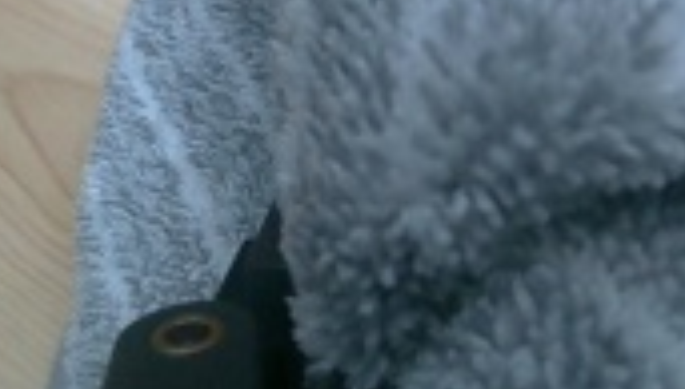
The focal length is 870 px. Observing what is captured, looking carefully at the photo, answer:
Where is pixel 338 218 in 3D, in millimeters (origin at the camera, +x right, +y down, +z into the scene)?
(0, 2, 73)

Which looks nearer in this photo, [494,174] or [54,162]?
[494,174]

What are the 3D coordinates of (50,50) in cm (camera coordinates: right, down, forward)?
(-5.6, -2.8, 17.7)

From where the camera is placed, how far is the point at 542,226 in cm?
6.9

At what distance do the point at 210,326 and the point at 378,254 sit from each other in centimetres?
1.7

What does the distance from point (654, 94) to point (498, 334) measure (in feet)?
0.075

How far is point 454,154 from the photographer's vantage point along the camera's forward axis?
7.0 cm

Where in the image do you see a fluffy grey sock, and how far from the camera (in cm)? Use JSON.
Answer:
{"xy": [558, 98], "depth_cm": 6.8}

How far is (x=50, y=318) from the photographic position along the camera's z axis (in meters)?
0.160

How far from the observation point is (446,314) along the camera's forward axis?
0.071m

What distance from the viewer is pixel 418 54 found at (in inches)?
2.91

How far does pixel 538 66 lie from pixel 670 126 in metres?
0.012

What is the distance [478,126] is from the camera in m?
0.070

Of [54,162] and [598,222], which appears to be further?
[54,162]

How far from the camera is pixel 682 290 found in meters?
0.066

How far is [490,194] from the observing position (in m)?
0.068
